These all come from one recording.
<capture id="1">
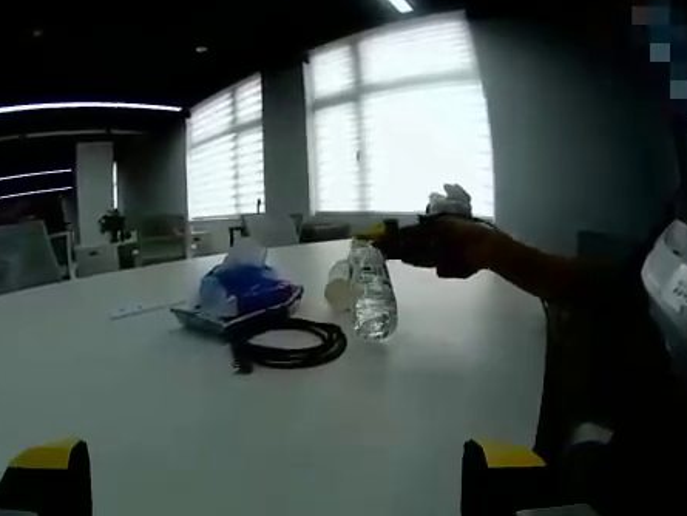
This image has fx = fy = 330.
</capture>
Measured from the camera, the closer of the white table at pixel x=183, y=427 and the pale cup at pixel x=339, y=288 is the white table.
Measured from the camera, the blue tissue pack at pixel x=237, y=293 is 42.3 centimetres away.
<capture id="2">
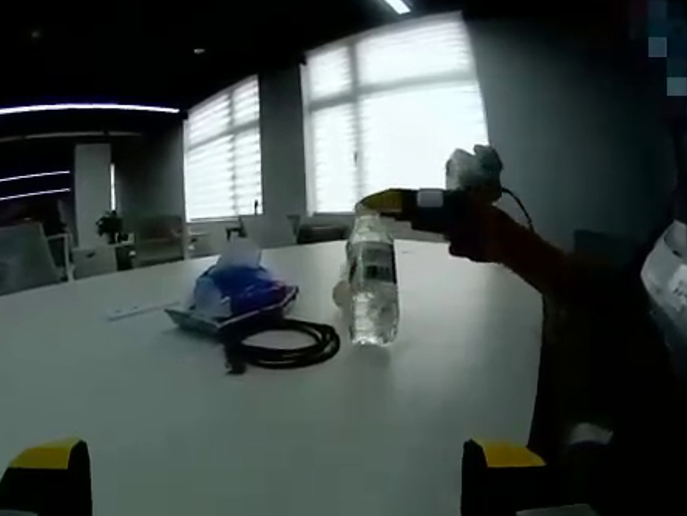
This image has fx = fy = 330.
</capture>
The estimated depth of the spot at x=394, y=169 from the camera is 267.4 centimetres.
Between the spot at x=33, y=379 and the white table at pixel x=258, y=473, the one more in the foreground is the white table at pixel x=258, y=473.
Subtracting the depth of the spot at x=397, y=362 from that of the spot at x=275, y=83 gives 306.0 centimetres.
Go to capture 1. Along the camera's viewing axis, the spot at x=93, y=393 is 21.4 centimetres out.
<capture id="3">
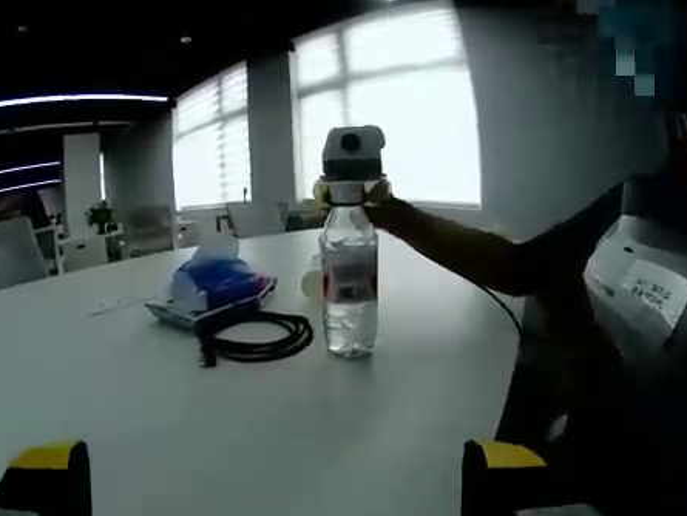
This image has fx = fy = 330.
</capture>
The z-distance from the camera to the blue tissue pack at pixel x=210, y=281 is 42.7 centimetres.
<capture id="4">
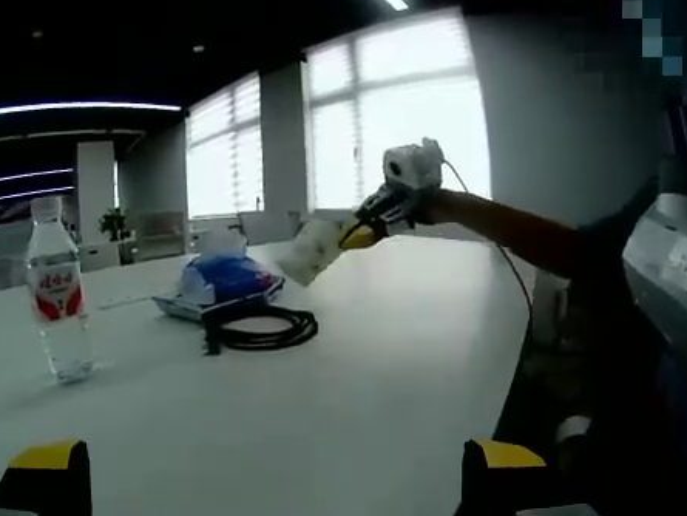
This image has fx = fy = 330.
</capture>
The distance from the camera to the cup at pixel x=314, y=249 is 45.2 centimetres.
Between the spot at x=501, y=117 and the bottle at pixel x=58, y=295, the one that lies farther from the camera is the spot at x=501, y=117.
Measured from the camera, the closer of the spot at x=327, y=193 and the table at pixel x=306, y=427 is the table at pixel x=306, y=427.
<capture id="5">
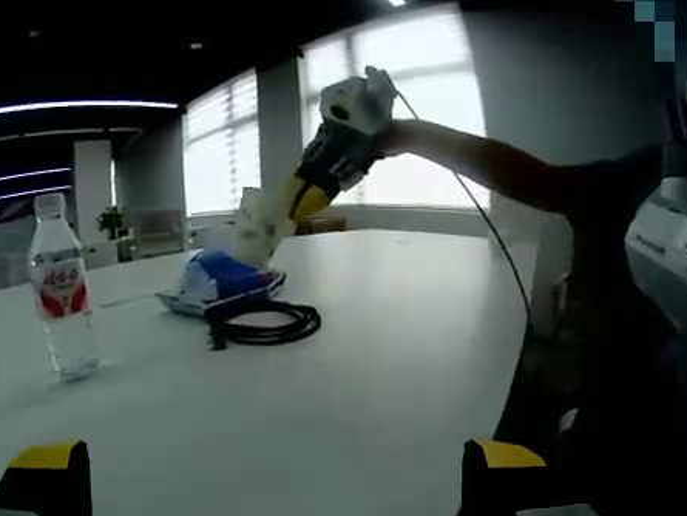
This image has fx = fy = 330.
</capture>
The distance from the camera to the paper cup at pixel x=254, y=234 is 36.8 centimetres.
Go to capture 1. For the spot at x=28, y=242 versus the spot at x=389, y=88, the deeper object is the spot at x=389, y=88.
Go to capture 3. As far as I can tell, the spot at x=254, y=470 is 16.5 centimetres from the camera.
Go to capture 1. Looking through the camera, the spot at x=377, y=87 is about 265.9 centimetres away.
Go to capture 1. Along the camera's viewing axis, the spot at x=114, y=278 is 74.6 centimetres out.
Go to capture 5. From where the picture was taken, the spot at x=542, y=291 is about 192.3 centimetres away.
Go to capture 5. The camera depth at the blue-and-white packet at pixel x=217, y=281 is 42.9 centimetres.
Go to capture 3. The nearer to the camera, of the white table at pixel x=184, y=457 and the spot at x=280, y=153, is the white table at pixel x=184, y=457.
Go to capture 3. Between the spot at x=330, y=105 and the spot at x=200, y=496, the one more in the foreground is the spot at x=200, y=496.
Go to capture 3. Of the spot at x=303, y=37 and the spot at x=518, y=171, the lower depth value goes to the spot at x=518, y=171.
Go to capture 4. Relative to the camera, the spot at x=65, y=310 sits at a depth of 20.9 centimetres.
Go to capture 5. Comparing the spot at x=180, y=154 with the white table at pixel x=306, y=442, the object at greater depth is the spot at x=180, y=154.
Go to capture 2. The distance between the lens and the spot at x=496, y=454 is 8.1 centimetres.
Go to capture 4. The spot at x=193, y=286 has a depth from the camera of 43.2 centimetres.
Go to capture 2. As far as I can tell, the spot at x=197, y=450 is 17.2 centimetres from the camera.
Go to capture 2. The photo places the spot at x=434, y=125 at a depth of 237.9 centimetres.
